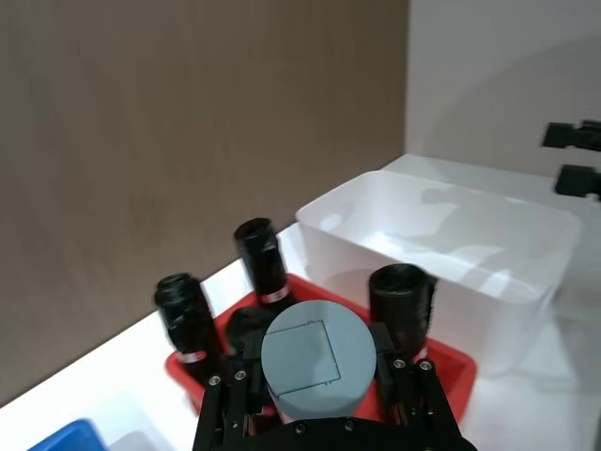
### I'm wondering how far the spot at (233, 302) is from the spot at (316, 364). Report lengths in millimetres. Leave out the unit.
394

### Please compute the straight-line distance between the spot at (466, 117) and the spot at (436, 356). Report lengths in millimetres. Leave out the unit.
616

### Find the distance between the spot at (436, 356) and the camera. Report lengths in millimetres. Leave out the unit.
340

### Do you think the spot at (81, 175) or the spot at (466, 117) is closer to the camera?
spot at (81, 175)

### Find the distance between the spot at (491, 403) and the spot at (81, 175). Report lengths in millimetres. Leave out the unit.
496

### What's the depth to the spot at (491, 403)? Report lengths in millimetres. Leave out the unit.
362

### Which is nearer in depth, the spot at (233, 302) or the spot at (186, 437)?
spot at (186, 437)

